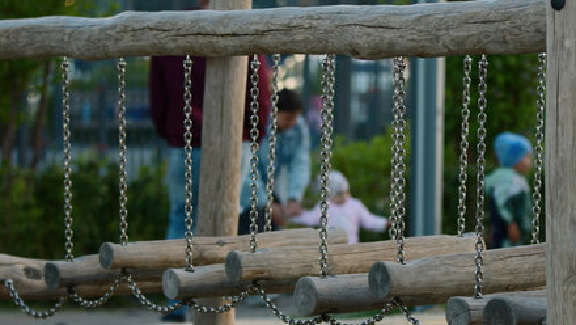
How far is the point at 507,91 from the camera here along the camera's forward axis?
18644mm

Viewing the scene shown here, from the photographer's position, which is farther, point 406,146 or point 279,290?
point 406,146

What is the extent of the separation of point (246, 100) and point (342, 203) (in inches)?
186

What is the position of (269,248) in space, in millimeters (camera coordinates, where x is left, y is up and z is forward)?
(72, -327, 9997)

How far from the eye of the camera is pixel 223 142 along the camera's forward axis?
10.7m

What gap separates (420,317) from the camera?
1505 centimetres

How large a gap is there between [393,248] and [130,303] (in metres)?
7.76

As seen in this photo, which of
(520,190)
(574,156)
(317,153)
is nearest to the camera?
(574,156)

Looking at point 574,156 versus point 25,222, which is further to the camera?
point 25,222

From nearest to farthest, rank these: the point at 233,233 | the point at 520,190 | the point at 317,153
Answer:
1. the point at 233,233
2. the point at 520,190
3. the point at 317,153

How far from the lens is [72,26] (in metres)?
10.3

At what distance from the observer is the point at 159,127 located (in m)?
13.8

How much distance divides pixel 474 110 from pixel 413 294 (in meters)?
10.2

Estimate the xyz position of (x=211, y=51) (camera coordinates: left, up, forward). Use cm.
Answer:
(29, 41, 983)

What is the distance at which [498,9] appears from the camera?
797cm

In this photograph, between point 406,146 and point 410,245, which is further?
point 406,146

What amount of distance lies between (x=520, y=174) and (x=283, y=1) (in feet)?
14.9

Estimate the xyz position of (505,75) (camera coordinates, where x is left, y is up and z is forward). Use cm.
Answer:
(-154, 61, 1846)

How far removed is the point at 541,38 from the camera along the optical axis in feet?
25.3

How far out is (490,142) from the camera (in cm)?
1862

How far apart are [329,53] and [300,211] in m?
7.22

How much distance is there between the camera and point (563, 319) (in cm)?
715

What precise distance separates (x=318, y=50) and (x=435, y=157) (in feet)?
21.6
